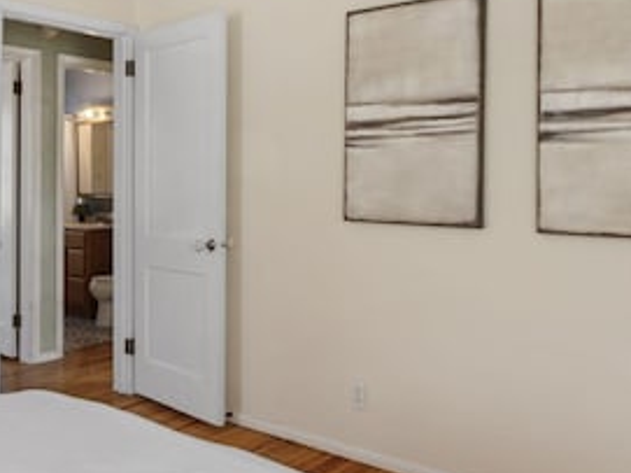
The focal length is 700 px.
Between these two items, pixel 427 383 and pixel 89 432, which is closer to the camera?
pixel 89 432

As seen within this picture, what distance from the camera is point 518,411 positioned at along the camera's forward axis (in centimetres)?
268

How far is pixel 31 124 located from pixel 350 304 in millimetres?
2694

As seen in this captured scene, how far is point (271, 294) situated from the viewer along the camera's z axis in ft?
11.2

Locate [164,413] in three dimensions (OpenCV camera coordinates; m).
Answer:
(-0.81, 0.93, 3.69)

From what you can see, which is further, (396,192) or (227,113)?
(227,113)

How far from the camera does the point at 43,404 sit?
1.91 metres

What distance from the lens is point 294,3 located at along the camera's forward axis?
322 cm

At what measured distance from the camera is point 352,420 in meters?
3.16

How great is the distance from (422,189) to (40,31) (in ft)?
9.84

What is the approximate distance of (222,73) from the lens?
133 inches

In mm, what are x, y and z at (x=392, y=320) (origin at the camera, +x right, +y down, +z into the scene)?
(316, 349, 3007)

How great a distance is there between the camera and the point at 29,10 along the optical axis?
337cm

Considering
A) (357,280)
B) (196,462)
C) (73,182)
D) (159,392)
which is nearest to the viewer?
(196,462)

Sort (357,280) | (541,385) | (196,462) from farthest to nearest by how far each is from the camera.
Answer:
(357,280) > (541,385) > (196,462)

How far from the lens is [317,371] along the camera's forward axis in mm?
3266

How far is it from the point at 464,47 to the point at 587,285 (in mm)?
989

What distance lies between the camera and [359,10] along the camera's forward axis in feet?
9.80

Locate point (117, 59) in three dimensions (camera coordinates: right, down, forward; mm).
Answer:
(-1133, -1011, 3856)

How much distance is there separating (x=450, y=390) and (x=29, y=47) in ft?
11.2

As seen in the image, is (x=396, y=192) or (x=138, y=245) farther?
(x=138, y=245)

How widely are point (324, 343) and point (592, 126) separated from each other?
1491 mm

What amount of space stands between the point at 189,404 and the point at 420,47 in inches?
82.7
